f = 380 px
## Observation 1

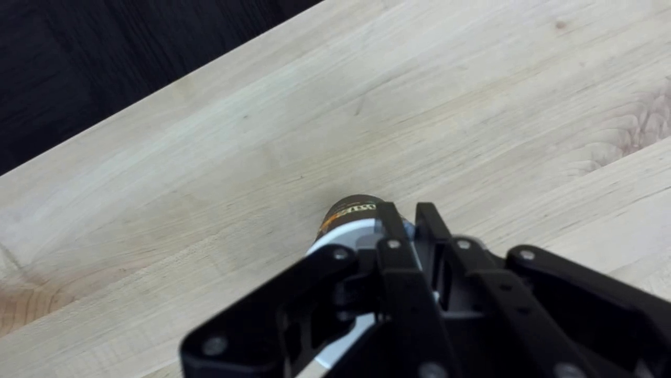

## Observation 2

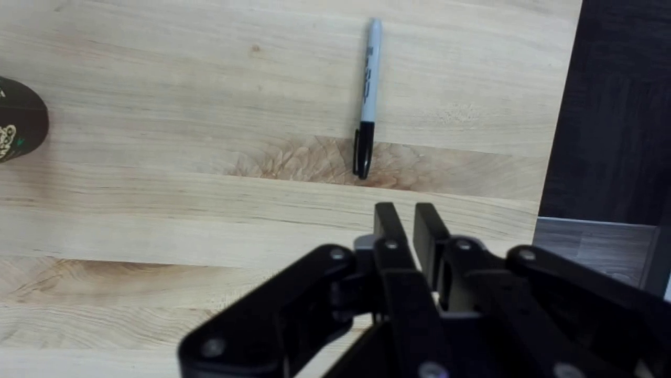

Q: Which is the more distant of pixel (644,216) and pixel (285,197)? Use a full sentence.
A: Ranking pixel (644,216) and pixel (285,197) by depth, the farther comes out as pixel (644,216).
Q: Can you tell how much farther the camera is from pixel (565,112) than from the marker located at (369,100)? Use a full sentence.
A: How much farther pixel (565,112) is than the marker located at (369,100) from the camera: 36.0 inches.
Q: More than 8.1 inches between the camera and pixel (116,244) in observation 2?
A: yes
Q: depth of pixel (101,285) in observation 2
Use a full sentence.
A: The z-distance from the camera to pixel (101,285) in observation 2 is 13.4 inches.
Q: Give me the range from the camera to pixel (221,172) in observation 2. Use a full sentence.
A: Pixel (221,172) in observation 2 appears at a camera distance of 13.2 inches.
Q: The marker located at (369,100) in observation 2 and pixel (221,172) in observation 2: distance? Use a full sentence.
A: The distance from the marker located at (369,100) in observation 2 to pixel (221,172) in observation 2 is 5.6 inches.
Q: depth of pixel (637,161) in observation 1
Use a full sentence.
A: Along the camera's viewing axis, pixel (637,161) in observation 1 is 11.2 inches out.
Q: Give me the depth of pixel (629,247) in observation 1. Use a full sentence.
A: The depth of pixel (629,247) in observation 1 is 11.8 inches.
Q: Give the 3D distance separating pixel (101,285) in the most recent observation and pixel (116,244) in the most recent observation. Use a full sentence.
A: The direct distance between pixel (101,285) in the most recent observation and pixel (116,244) in the most recent observation works out to 1.6 inches.
